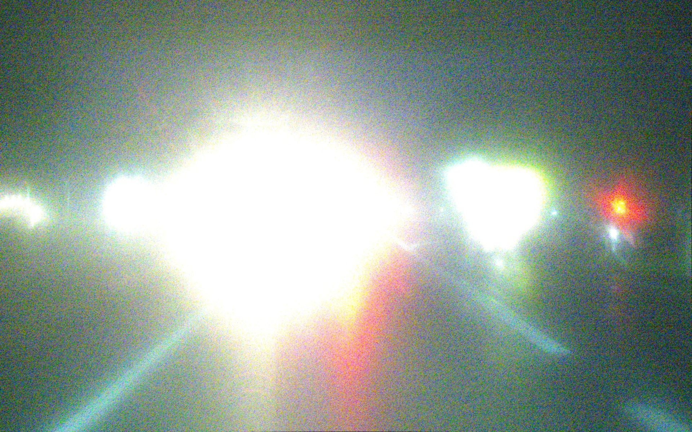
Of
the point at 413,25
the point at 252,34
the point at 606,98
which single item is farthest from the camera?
the point at 606,98

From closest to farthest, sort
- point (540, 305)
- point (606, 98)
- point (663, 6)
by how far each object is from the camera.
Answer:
point (663, 6), point (540, 305), point (606, 98)

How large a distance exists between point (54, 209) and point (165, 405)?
117 feet

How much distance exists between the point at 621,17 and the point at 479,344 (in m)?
29.2

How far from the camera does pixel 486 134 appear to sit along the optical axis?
57715 millimetres

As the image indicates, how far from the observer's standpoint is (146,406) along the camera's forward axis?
9026 millimetres

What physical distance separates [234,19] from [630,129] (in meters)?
33.5

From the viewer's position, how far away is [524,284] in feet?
189

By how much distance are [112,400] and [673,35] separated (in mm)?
20601

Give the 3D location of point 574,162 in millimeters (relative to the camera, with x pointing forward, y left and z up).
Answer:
(57279, -10700, 2279)

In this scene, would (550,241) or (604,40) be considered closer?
(604,40)

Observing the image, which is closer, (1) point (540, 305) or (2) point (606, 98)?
(1) point (540, 305)

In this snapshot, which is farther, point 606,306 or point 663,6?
point 606,306

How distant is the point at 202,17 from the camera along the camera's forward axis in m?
27.4

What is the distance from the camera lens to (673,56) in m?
27.2

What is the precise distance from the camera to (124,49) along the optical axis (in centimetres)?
3354

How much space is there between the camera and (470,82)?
189ft

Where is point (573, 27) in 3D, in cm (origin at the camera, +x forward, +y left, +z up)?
(2520, -470, 374)

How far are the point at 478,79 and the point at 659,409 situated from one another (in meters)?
49.6

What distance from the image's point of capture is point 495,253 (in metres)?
52.7

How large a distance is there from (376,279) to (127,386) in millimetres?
14981

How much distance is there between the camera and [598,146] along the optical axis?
187ft

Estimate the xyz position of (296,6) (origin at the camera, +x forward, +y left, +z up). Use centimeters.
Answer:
(2413, 92, 399)
